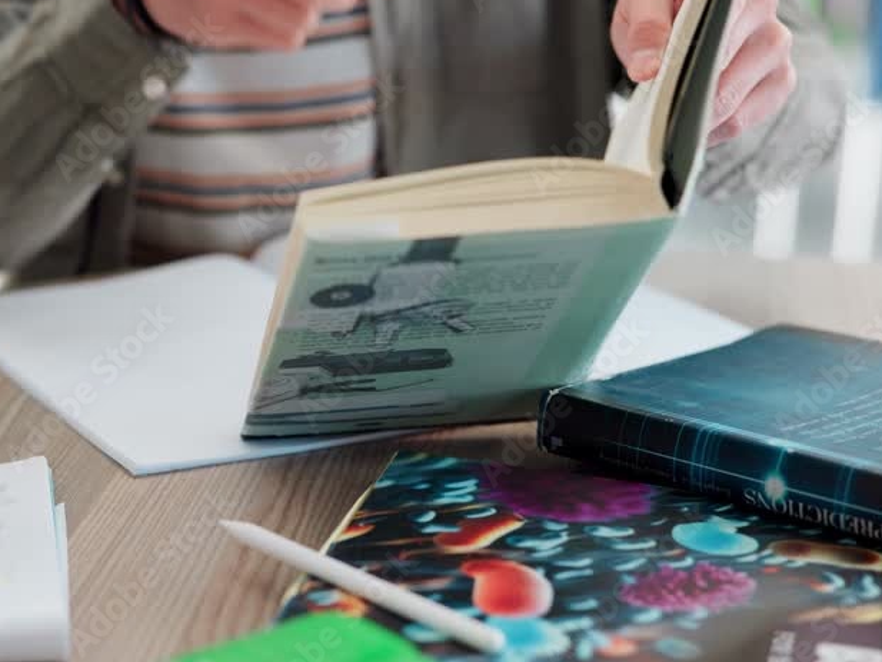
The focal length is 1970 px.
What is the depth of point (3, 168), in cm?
127.6
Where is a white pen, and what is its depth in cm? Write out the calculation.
Pixel: (370, 588)
Endpoints: (222, 522), (502, 645)
Apparent span = sqrt((502 - 222)**2 + (645 - 522)**2) = 306 px
Actual span ~ 12.1 cm
Depth = focal length * actual span / apparent span = 1970 * 12.1 / 306 = 77.9 cm
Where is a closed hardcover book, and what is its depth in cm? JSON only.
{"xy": [756, 426], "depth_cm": 87.0}
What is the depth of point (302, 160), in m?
1.460
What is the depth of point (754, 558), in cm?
81.2
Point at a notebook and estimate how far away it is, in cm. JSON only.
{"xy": [205, 356], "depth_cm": 106.6}
